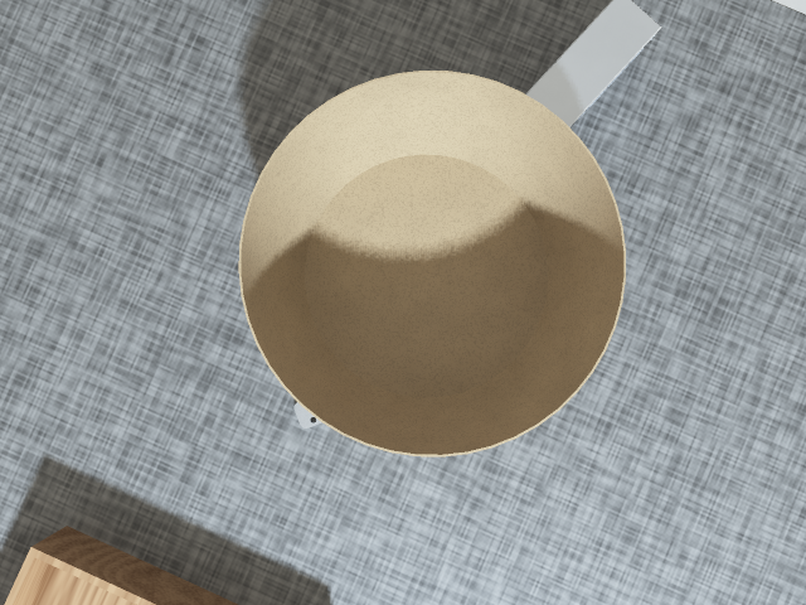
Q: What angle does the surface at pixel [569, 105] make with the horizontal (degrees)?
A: 0 degrees
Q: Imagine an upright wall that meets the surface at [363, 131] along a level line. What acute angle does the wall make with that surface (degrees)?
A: 14 degrees
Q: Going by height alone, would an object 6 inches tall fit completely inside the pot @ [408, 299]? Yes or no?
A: no
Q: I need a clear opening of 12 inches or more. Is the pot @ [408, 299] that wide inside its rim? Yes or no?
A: no
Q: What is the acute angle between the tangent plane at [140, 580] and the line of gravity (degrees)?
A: 0 degrees
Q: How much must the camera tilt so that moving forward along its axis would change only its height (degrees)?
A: 2 degrees
